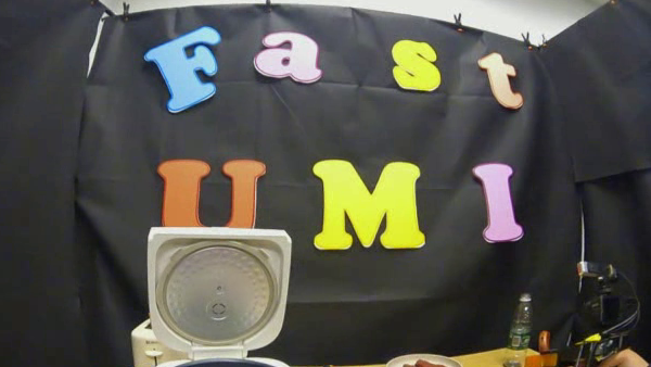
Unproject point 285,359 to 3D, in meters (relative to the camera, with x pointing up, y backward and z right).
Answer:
(-0.566, -0.861, -0.093)

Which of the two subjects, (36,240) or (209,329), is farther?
(36,240)

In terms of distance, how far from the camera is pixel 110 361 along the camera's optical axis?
2.435 feet

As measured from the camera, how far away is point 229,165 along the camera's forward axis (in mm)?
978

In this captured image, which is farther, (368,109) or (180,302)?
(368,109)

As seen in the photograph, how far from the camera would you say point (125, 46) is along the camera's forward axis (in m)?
0.98

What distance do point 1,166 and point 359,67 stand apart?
111.1 cm

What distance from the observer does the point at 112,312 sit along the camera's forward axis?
784 millimetres

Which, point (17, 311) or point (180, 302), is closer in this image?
point (180, 302)

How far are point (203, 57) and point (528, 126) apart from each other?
1.21m

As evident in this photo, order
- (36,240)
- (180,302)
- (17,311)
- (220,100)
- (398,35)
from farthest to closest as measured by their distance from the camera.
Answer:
(398,35), (220,100), (36,240), (17,311), (180,302)

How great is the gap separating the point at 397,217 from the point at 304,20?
0.83 m

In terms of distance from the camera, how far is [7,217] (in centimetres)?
54.9

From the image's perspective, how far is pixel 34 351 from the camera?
531 millimetres

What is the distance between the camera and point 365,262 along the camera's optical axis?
98.1 centimetres

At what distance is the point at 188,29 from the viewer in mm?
1038

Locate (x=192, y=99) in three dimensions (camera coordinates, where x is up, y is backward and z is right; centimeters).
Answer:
(31.0, -99.8, -40.1)

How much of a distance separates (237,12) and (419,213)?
1.00 metres

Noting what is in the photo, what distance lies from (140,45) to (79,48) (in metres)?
0.23

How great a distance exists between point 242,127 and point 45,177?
600 mm

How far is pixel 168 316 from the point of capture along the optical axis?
45.4cm

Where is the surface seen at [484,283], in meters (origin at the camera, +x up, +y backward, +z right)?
(-0.345, -1.005, 0.535)

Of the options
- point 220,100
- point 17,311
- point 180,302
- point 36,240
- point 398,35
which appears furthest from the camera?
point 398,35
